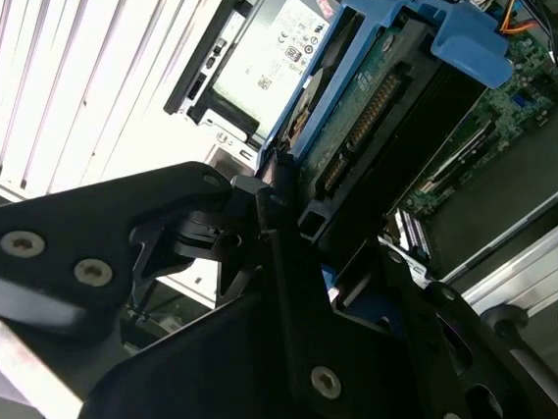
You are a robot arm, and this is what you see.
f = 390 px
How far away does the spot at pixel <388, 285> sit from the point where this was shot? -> 10.6 cm
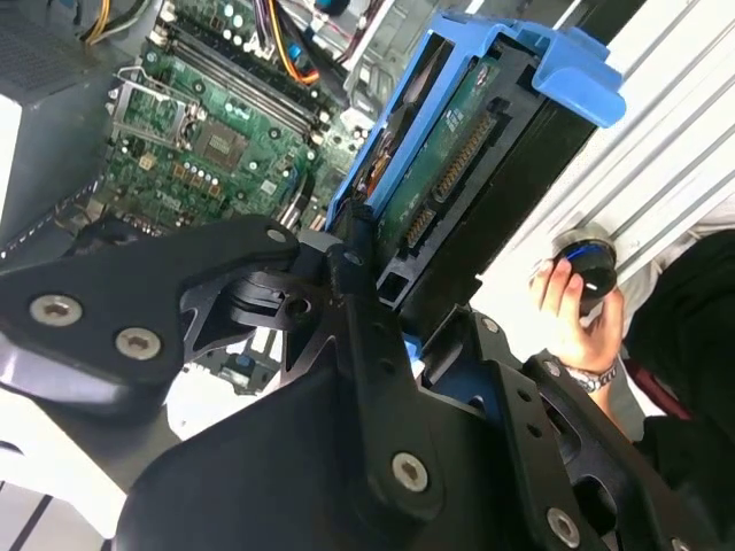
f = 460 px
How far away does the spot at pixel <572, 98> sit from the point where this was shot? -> 9.4 cm
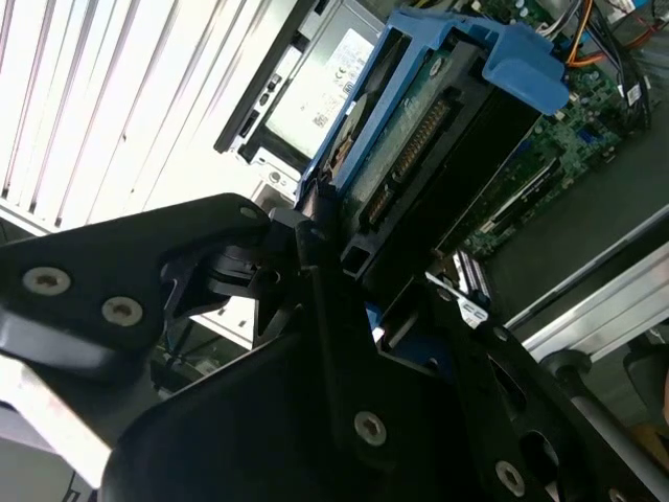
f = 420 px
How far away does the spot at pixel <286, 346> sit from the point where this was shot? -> 8.0 cm
